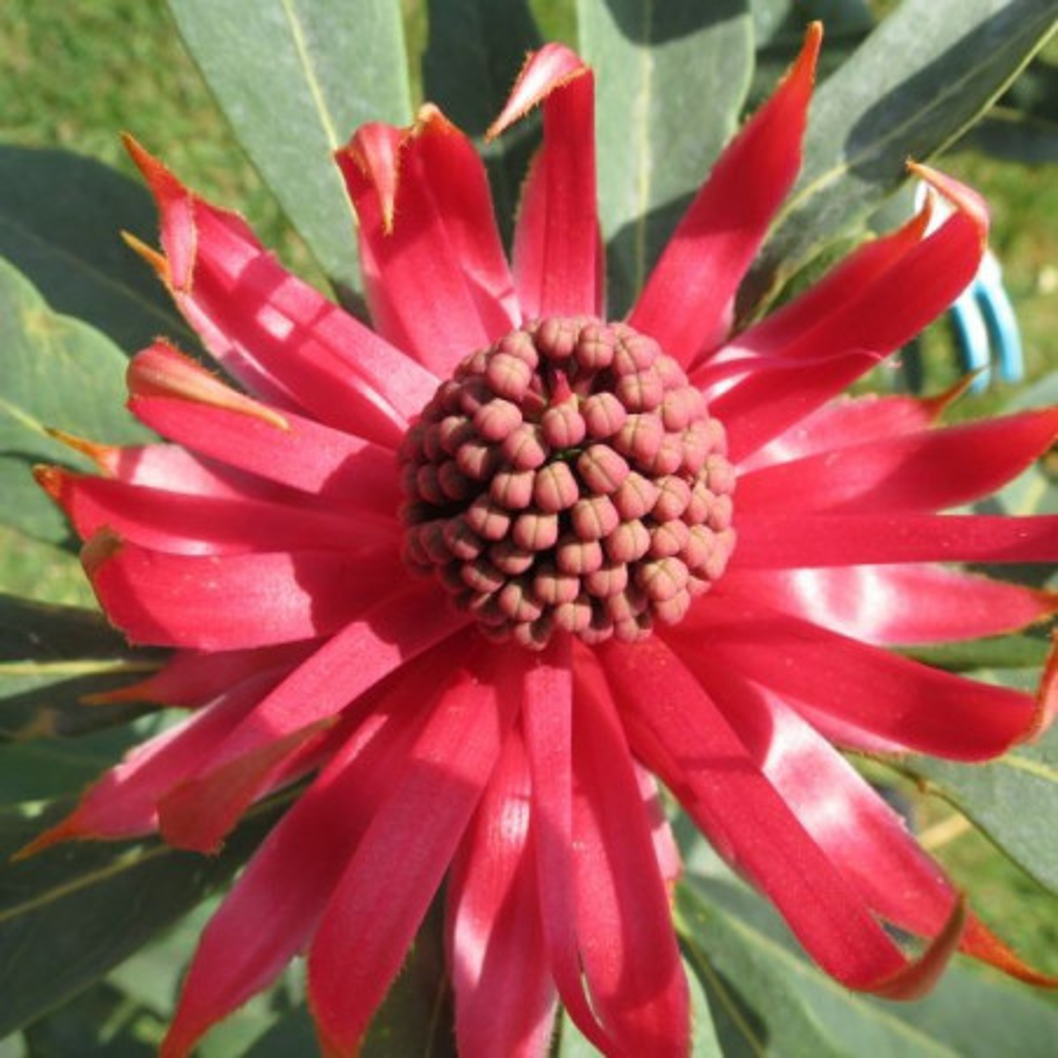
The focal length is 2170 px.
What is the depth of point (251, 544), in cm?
29.8
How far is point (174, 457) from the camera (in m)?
0.306
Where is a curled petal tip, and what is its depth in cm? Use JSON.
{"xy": [190, 385], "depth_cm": 27.2}
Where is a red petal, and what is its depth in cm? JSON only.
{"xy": [855, 682], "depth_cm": 28.4}
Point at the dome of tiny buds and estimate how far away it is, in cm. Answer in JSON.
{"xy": [569, 485], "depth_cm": 27.9}
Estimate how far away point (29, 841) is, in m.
0.326
